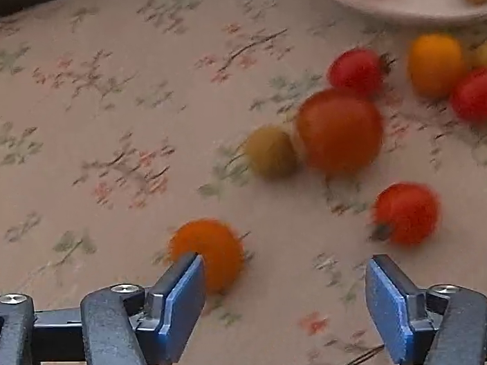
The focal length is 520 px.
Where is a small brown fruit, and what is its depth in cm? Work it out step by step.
Pixel: (270, 151)
Edge pixels: (260, 128), (280, 179)
Size in pixels = √((280 − 260)² + (179 − 128)²) = 55 px
Physical size ≈ 2.7 cm
Depth = focal length × physical size / size in pixels = 520 × 2.7 / 55 = 25.5 cm
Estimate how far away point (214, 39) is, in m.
0.329
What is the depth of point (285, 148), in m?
0.247
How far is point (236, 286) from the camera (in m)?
0.223
